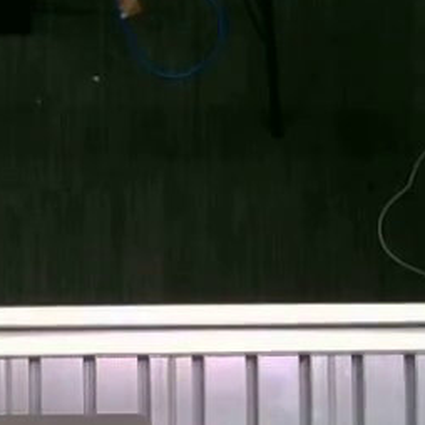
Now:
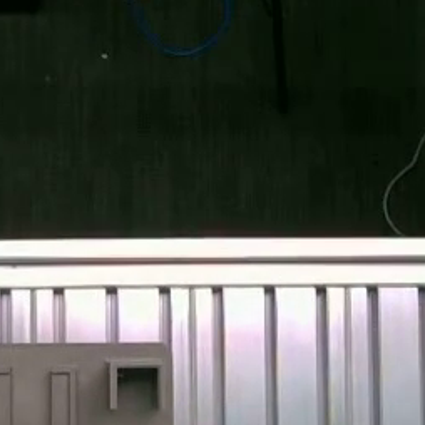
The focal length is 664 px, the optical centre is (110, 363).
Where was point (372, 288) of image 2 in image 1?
[357, 356]
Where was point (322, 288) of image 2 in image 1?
[305, 356]
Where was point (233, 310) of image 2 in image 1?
[214, 379]
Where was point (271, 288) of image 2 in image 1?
[254, 356]
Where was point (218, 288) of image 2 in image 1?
[198, 356]
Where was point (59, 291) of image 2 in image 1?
[35, 360]
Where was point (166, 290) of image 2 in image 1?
[145, 358]
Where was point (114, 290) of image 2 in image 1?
[92, 358]
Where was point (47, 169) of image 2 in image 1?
[38, 193]
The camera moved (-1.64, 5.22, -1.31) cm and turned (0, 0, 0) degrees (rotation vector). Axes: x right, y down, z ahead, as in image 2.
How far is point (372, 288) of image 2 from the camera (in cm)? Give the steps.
Match in image 1: (357, 356)
Lens distortion: small
Corrected for the turn = (357, 356) rotated by (0, 0, 0) degrees = (357, 356)
Shift in y = 356 - 288 = 68 px
Pixels from centre = 356 - 363 = -7 px
Depth = (focal length * move down - pixels from centre * move ahead) / shift = (664 * 5.22 - (-7) * (-1.31)) / 68 = (3466.08 - 9.17) / 68 = 3456.91 / 68 = 50.8 cm
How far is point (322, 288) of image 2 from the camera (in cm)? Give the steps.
Match in image 1: (305, 356)
Lens distortion: small
Corrected for the turn = (305, 356) rotated by (0, 0, 0) degrees = (305, 356)
Shift in y = 356 - 288 = 68 px
Pixels from centre = 356 - 363 = -7 px
Depth = (focal length * move down - pixels from centre * move ahead) / shift = (664 * 5.22 - (-7) * (-1.31)) / 68 = (3466.08 - 9.17) / 68 = 3456.91 / 68 = 50.8 cm
